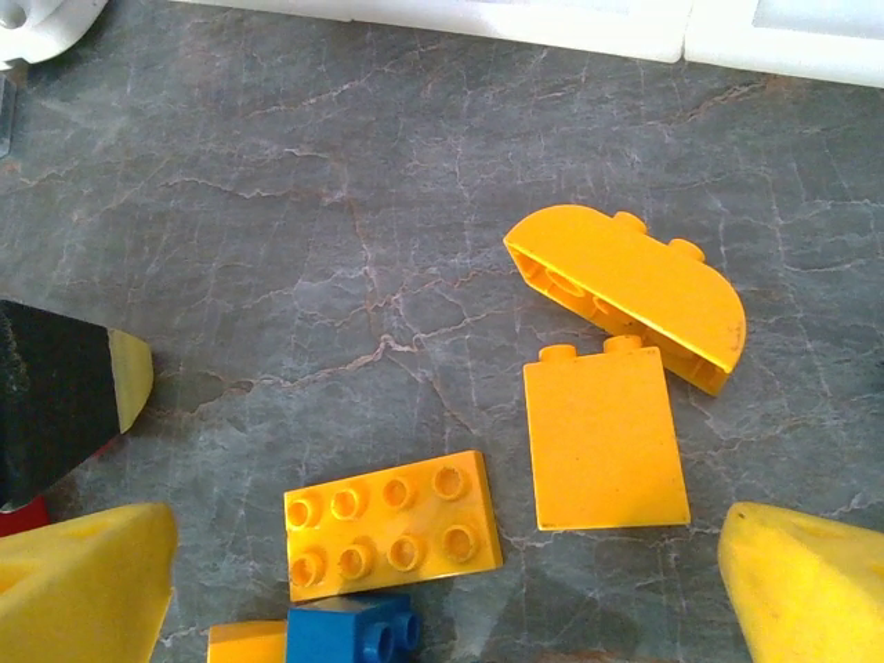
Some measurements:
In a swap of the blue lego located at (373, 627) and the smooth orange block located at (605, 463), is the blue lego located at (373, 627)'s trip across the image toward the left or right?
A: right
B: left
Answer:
A
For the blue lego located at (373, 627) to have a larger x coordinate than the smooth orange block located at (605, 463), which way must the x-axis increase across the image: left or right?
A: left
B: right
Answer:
A
